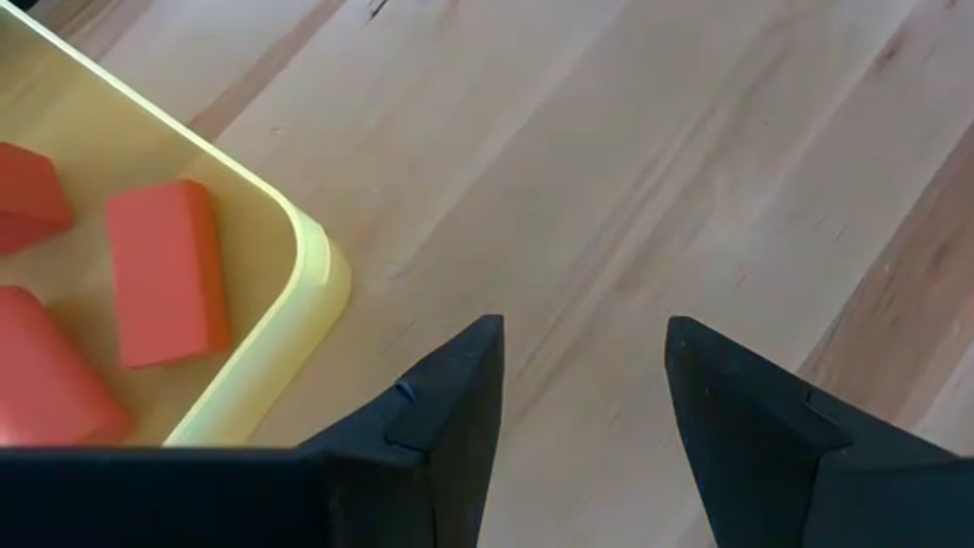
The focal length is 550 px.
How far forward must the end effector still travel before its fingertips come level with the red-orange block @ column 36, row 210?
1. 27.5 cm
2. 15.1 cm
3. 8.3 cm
3
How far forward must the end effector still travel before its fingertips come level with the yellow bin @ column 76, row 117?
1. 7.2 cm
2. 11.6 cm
2
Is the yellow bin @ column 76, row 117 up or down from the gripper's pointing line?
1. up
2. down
1
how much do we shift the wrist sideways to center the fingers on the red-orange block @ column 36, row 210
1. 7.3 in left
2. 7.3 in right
1
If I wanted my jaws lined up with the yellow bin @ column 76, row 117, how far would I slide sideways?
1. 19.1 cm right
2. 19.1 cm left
2
